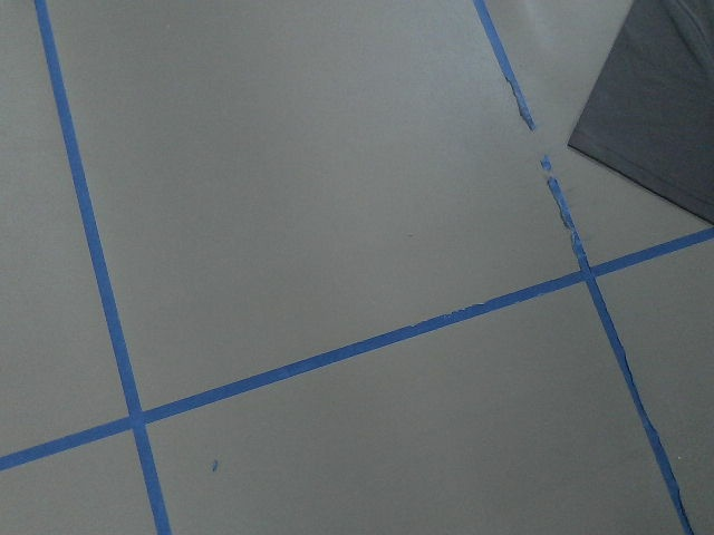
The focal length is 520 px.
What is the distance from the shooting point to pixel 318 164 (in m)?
0.468

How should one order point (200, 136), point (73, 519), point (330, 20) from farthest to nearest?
1. point (330, 20)
2. point (200, 136)
3. point (73, 519)

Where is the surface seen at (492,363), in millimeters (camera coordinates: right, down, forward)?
(116, 80, 446)

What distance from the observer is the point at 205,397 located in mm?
422

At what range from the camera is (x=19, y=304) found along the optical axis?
42.3 centimetres

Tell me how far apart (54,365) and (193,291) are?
123 millimetres

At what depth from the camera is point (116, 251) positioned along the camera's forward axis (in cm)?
43.8

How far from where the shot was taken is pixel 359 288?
1.473 ft

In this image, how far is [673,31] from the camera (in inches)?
20.71

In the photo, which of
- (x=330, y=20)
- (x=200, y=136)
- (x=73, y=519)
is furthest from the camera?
(x=330, y=20)

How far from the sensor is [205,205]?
0.452 metres

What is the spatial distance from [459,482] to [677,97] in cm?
42.6

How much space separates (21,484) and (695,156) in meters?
0.656

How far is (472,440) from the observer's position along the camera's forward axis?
1.419 feet

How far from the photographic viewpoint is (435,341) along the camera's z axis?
0.446m

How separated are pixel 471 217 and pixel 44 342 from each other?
0.376 meters

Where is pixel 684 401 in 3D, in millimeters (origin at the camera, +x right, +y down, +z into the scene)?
(287, 115, 454)

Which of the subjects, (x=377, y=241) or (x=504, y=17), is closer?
(x=377, y=241)

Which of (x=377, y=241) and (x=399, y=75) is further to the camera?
(x=399, y=75)

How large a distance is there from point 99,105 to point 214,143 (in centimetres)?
10.7

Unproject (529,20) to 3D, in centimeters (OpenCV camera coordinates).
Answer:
(17.0, -24.8, 51.4)

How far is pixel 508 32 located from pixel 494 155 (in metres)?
0.131

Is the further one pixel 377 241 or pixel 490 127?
pixel 490 127
